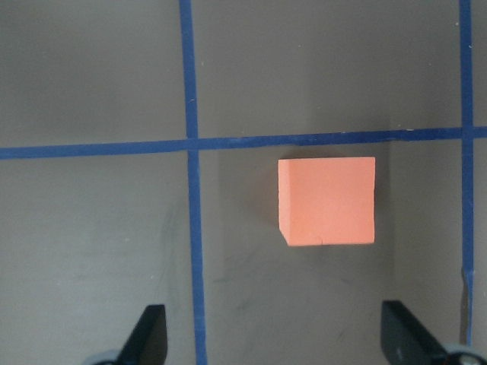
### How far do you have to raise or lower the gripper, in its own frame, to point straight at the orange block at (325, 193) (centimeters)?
up by 4.2

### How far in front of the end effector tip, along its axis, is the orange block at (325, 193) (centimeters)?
8.7

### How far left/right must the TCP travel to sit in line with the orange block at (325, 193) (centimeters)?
right by 4.2

